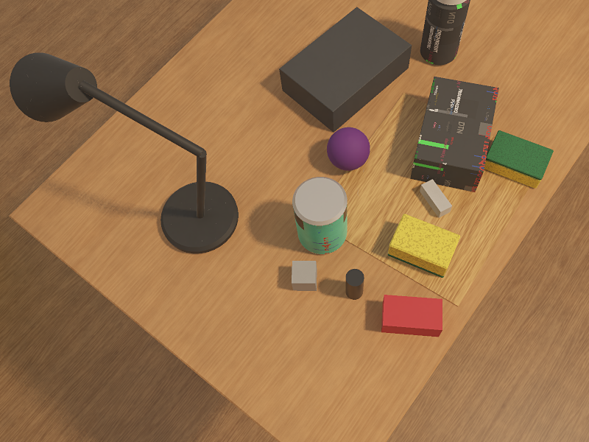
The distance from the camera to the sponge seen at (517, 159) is 0.885 meters.
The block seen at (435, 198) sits 0.881 meters from the camera.
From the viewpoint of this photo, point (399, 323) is 0.791 meters away.
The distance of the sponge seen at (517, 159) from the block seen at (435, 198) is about 0.137 meters.
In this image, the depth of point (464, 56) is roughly 1.017 meters.
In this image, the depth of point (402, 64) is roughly 0.986 meters.
